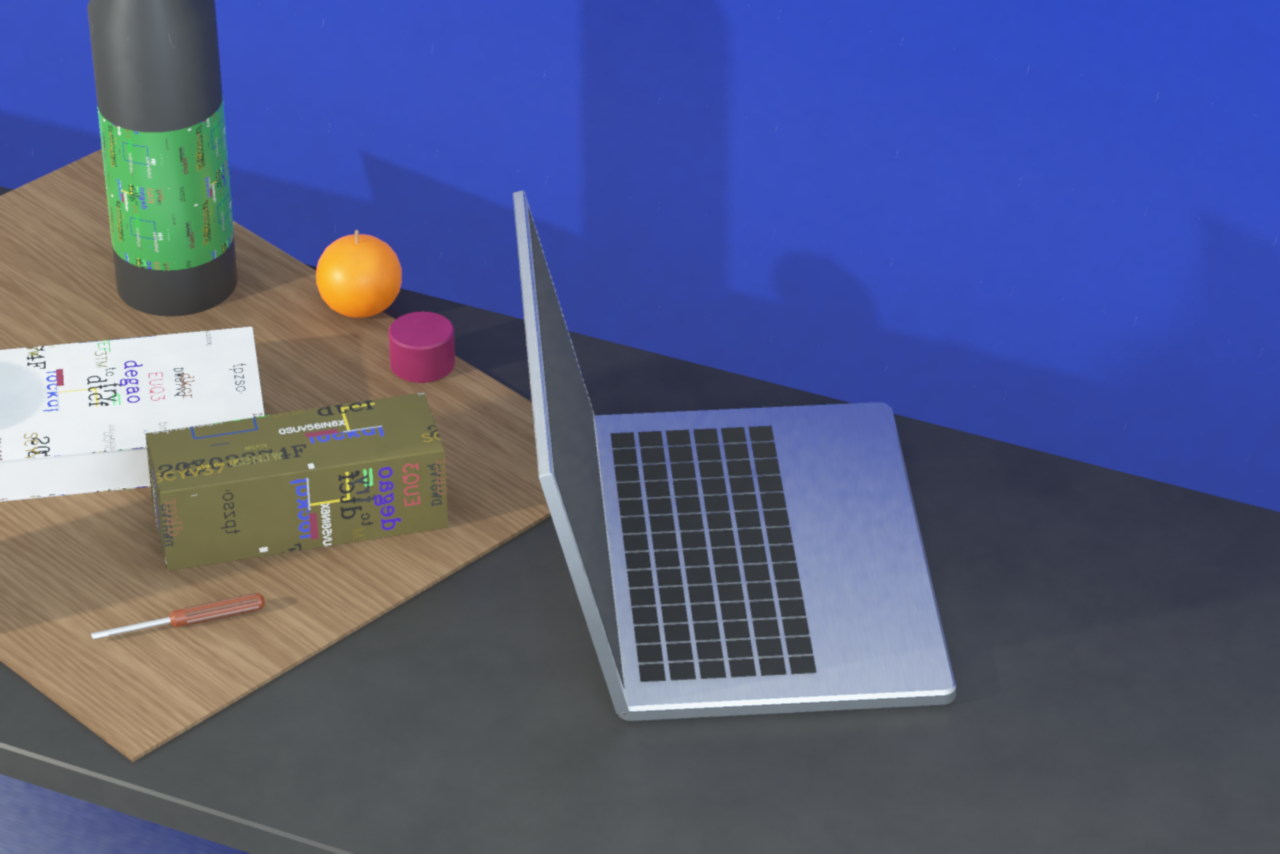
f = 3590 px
How much distance lies between the box near (x=297, y=480) and the cylinder near (x=421, y=347), point to point, in centimetres? Round it. Don't use digits. twenty centimetres
How much distance lies between the screwdriver near (x=198, y=614) and the laptop near (x=732, y=543), point to point, in centimetres? Round it. Don't use digits. thirty-five centimetres
How much distance lies between point (x=402, y=409) and point (x=662, y=733), point to point, in centimetres? Round it. Don't use digits. thirty-one centimetres
How much distance lies between point (x=759, y=636) and point (x=1145, y=456), point to point, in centimetres? Round it. Don't use digits. sixty-one centimetres
How much distance lies between point (x=176, y=13) and point (x=392, y=35), point to point, in centimetres? Round it. Don't use digits. forty-four centimetres
How far is the laptop near (x=732, y=543) from where the picture was taken, in centimetres? Round it. Don't use digits. two hundred thirty-six centimetres
How far back is point (x=1145, y=456) relative to the box near (x=297, y=480), as seen by the camera, in centimetres? Round it. Don't use digits. forty-six centimetres
